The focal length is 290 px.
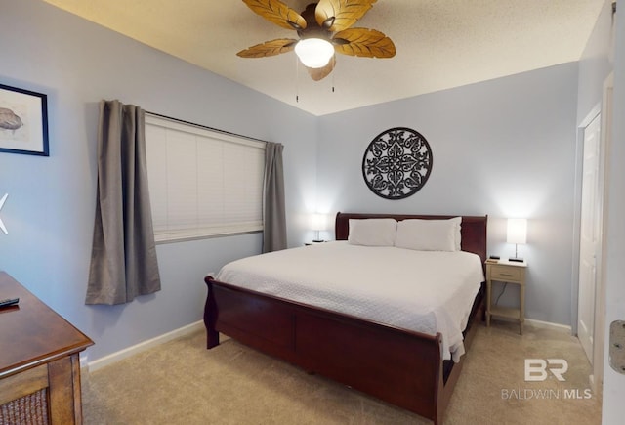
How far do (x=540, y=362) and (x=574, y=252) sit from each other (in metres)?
1.18

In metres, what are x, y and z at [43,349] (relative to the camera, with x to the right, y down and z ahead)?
(-0.77, 0.39, 0.85)

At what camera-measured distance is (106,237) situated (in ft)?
7.36

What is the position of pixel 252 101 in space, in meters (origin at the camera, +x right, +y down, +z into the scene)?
(-0.72, -1.34, 3.56)

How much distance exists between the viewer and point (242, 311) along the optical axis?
2.36 meters

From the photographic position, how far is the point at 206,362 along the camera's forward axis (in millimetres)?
2365

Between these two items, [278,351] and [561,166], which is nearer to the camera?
[278,351]

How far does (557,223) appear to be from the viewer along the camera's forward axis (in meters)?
2.97

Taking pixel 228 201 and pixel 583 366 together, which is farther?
pixel 228 201

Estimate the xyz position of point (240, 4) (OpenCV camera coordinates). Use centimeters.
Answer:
(-50, -144, 205)

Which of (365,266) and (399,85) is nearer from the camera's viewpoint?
(365,266)

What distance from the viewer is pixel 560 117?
2.93 m

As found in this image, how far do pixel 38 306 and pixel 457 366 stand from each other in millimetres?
2217

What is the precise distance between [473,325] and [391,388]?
1544mm

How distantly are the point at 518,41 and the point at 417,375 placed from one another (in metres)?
2.74

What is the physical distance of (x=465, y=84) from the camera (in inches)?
133

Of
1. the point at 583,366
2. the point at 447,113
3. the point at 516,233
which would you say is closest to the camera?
the point at 583,366

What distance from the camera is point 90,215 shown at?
2260mm

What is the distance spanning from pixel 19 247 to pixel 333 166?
354 cm

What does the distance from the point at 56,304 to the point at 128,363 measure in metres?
0.71

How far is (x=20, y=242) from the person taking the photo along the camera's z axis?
1.95m

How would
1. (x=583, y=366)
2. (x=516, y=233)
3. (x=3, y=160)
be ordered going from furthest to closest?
(x=516, y=233) > (x=583, y=366) > (x=3, y=160)

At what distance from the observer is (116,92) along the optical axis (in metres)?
2.38
